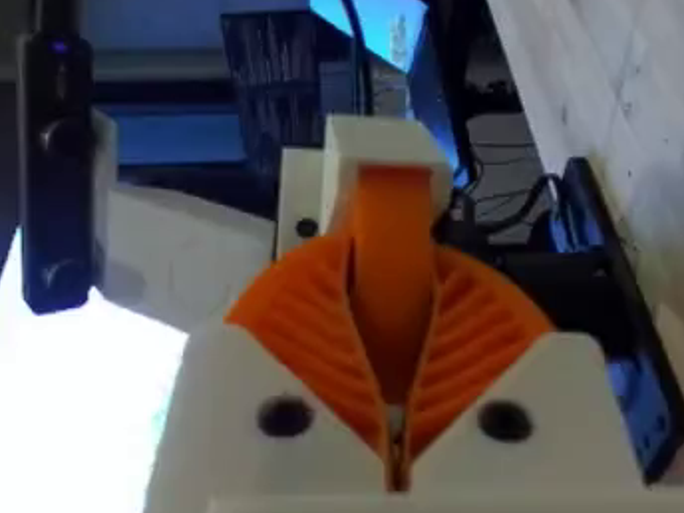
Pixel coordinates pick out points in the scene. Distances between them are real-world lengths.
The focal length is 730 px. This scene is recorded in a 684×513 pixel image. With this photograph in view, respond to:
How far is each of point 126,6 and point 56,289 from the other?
3629mm

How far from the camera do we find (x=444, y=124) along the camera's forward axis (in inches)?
44.12

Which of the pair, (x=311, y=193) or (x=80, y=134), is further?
(x=80, y=134)

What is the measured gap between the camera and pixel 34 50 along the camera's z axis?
11.84 inches

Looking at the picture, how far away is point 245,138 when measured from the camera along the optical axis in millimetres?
2348

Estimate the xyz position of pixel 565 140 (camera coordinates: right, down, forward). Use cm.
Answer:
(16.7, -8.7, 53.3)

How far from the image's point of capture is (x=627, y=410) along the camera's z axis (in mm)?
408

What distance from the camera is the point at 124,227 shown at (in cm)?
33.8

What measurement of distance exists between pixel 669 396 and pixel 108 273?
28.1 cm

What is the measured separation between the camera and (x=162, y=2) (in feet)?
11.822

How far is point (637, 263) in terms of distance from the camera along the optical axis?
41.0 centimetres

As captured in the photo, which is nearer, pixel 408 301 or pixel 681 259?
pixel 408 301

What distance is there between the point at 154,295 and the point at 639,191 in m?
0.269

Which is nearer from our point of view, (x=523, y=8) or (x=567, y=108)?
(x=567, y=108)

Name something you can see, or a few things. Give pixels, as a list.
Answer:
- holder (370,150)

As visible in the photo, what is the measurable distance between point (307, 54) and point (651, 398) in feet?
6.164

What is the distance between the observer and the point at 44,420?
99.89 inches

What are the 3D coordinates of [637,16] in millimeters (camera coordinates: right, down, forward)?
(167, -135, 397)
